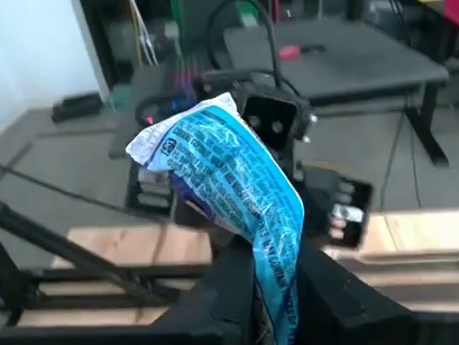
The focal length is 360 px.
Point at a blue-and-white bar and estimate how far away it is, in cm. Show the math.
Position in the image: (236, 183)
Edge pixels: (180, 113), (296, 330)
Apparent size = √((296 - 180)² + (330 - 113)²) = 246 px
True size ≈ 6.3 cm
Distance = focal length · true size / apparent size = 360 · 6.3 / 246 = 9.2 cm
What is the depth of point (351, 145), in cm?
246.3
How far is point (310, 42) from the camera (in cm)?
110.0
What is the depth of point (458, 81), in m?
3.060
